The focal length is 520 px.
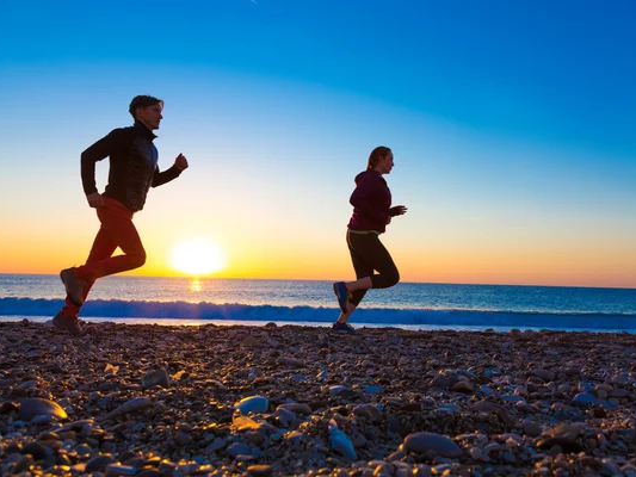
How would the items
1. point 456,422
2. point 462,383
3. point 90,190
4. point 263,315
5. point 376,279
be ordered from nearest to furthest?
point 456,422 → point 462,383 → point 90,190 → point 376,279 → point 263,315

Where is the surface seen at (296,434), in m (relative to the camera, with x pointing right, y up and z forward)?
(-0.09, -0.81, 2.12)

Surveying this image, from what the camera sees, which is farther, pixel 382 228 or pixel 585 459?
pixel 382 228

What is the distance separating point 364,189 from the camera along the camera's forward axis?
19.3 feet

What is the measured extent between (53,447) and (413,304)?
109ft

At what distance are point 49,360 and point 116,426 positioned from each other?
1835mm

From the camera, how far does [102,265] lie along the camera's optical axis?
4.78 meters

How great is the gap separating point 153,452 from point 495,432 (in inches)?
57.8

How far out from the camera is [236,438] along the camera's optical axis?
6.97 feet

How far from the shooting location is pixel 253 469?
183cm

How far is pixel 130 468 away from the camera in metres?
1.81

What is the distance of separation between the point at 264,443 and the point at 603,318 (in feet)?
52.6

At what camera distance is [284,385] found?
3.08 m

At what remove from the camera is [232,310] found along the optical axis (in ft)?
44.2

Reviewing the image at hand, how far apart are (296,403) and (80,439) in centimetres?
97

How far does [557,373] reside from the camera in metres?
3.66

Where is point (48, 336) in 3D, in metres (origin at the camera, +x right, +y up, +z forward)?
(-2.53, -0.92, 4.91)

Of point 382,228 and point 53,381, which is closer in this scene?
point 53,381

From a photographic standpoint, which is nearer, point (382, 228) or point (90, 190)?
point (90, 190)

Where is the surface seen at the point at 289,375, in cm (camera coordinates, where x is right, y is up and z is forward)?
(-19, -91, 345)

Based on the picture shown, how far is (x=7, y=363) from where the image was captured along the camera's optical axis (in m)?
3.69

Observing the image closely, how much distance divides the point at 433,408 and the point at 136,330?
414 centimetres

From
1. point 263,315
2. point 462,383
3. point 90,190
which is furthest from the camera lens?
point 263,315
